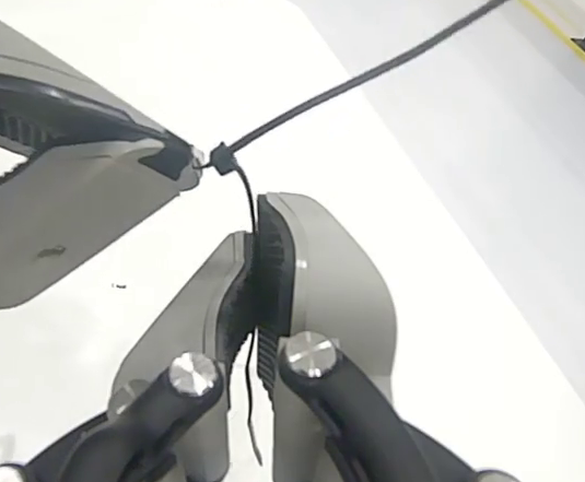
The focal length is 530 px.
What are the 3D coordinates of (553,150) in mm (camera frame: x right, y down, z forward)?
(1101, -378, 2241)

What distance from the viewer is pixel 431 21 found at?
105.72 inches

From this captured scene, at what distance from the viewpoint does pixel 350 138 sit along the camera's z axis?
661 mm

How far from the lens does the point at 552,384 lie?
520 millimetres

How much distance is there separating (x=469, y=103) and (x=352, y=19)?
25.66 inches

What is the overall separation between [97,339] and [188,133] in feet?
0.878

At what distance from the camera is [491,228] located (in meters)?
1.798

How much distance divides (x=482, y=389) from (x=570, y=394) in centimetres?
9.3

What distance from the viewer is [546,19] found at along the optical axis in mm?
3142

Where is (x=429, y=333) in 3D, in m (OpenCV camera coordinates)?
(0.136, 0.087, 0.512)

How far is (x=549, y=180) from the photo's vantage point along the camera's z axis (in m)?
2.083

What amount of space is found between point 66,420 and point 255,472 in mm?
141

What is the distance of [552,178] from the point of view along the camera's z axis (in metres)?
2.102

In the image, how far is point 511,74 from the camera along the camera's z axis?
2568mm

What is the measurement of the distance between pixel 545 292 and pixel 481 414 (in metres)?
1.364

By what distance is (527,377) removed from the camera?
1.693ft

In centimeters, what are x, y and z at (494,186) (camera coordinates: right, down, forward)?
(75.3, -20.0, 195.4)

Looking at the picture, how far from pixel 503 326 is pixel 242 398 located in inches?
11.33
